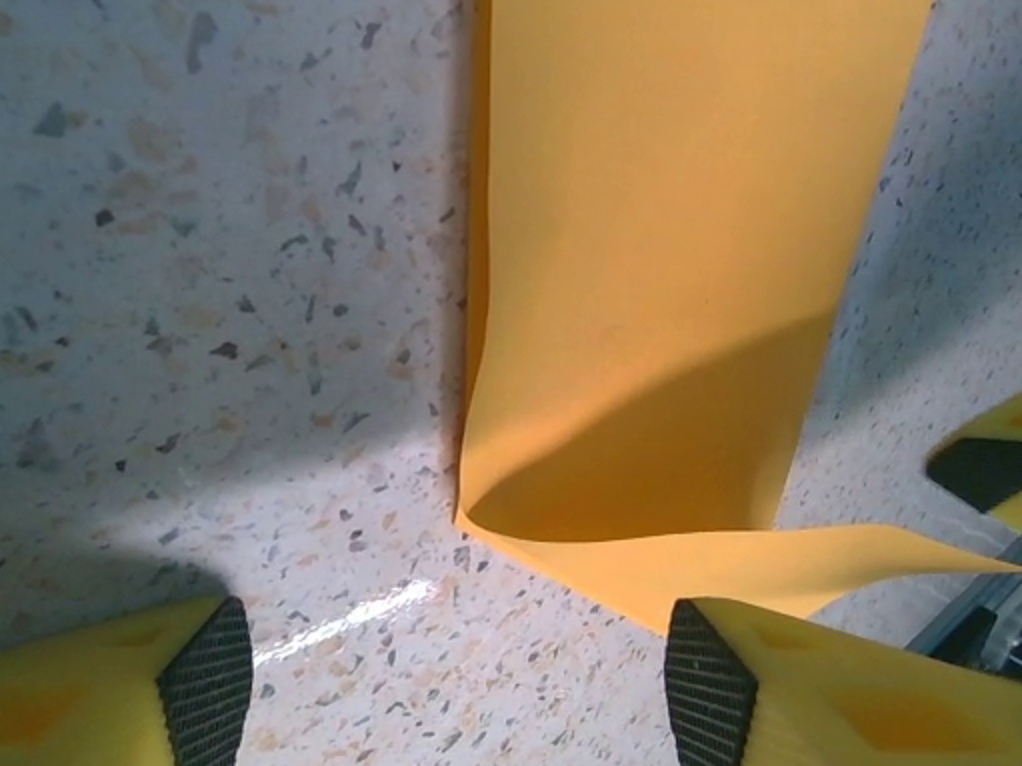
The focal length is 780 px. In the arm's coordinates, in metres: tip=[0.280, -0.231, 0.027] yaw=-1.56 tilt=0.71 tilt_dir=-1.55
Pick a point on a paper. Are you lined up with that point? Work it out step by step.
Paper: at (697, 35)
Spot straight below the gripper: (374, 560)
Gap right in the image ≈ 0.056 m
Gap up in the image ≈ 0.063 m
Image right, in the arm's axes = (cos(yaw), sin(yaw)) = (cos(-1.56), sin(-1.56)) = (0.011, -1.000)
Image up, in the arm's axes = (-sin(yaw), cos(yaw)) = (1.000, 0.011)
Move = gap right × image right + gap up × image up = 0.056 × (0.011, -1.000) + 0.063 × (1.000, 0.011) = (0.064, -0.055) m
Goal = tip + move = (0.280, -0.231) + (0.064, -0.055) = (0.344, -0.286) m
Length of the move = √(0.064² + (-0.055)²) = 0.084 m
Lined up (within 0.02 m)? 0.084 ≥ 0.02, so no
